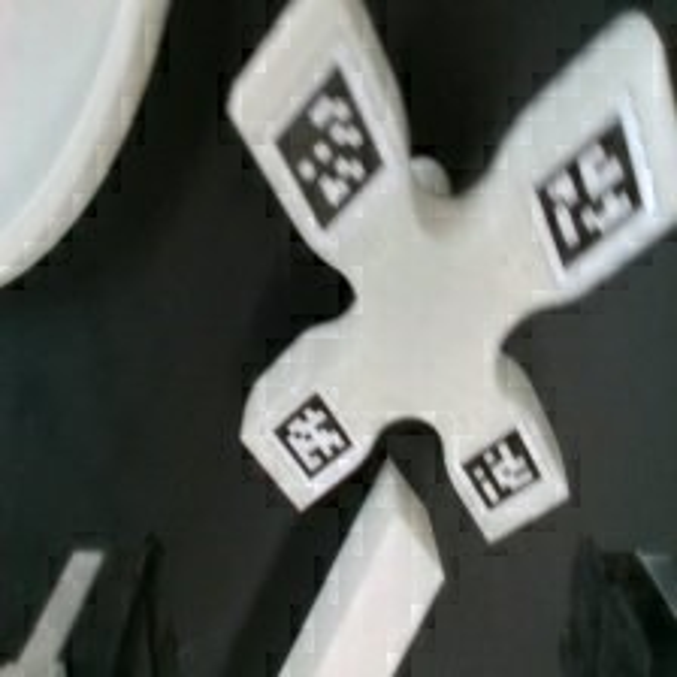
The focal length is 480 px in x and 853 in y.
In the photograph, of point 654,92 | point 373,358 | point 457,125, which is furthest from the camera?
point 457,125

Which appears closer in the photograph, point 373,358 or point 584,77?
point 584,77

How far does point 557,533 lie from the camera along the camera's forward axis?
7.53 inches

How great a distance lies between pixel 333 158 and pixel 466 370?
5.8cm

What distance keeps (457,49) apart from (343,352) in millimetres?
74

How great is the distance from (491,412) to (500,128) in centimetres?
5.9

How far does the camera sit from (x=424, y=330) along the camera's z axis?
140 mm

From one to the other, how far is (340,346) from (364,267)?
0.022m

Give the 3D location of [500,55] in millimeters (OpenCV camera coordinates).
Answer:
(55, -55, 167)

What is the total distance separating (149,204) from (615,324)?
0.572 feet

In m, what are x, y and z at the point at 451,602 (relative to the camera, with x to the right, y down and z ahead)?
(0.044, 0.062, 0.194)

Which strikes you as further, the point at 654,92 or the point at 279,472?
the point at 279,472

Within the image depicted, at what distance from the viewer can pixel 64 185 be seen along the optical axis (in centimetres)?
15.4

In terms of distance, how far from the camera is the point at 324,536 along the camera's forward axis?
19.0 centimetres

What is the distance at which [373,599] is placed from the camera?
0.530 ft

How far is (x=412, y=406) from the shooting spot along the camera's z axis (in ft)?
0.503

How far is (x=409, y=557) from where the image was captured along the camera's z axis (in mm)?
159

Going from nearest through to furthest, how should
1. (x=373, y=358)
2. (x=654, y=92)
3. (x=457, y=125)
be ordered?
(x=654, y=92)
(x=373, y=358)
(x=457, y=125)

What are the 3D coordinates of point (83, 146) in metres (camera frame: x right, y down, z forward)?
(-0.083, -0.033, 0.153)

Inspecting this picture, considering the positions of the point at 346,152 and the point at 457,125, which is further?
the point at 457,125

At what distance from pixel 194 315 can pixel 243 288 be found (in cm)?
1.9

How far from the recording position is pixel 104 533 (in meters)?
0.187

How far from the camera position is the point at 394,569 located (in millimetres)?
160
